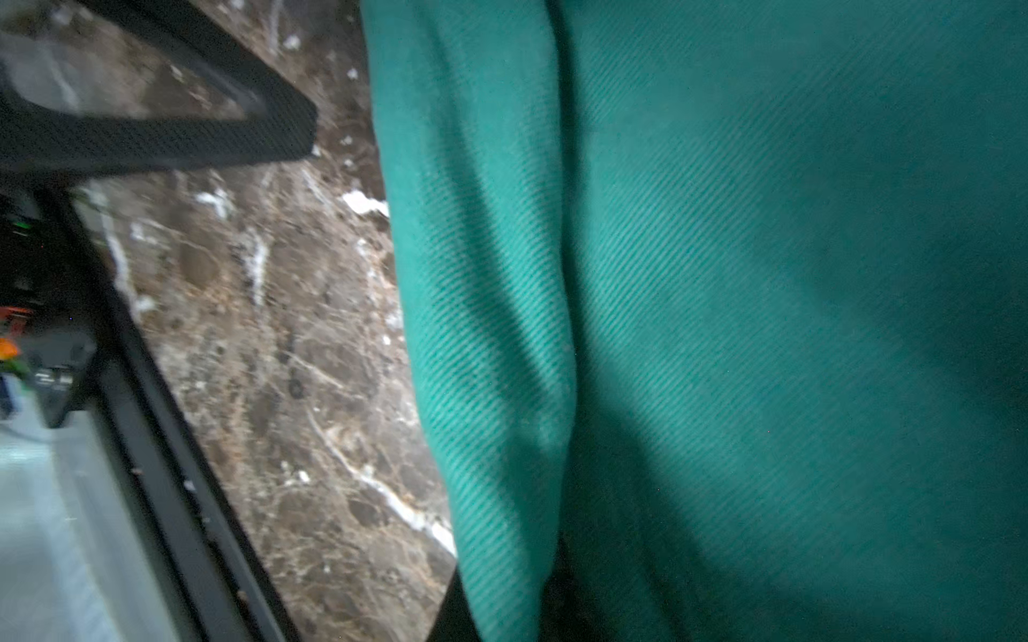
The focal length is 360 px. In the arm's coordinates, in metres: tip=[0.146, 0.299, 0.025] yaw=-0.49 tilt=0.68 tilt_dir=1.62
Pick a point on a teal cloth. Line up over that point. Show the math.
Teal cloth: at (708, 201)
Spot straight below the gripper: (533, 507)
Gap right in the picture ≈ 0.049 m
Gap up in the picture ≈ 0.077 m
Picture right, in the arm's axes = (cos(yaw), sin(yaw)) = (cos(-0.49), sin(-0.49)) = (0.882, -0.471)
Picture up, in the arm's axes = (-sin(yaw), cos(yaw)) = (0.471, 0.882)
Move = gap right * picture right + gap up * picture up = 0.049 * (0.882, -0.471) + 0.077 * (0.471, 0.882) = (0.079, 0.045) m
Target = tip + move = (0.146, 0.299) + (0.079, 0.045) = (0.225, 0.344) m
Distance to move = sqrt(0.079^2 + 0.045^2) = 0.091 m
Lined up already (within 0.02 m)? 0.091 >= 0.02, so no
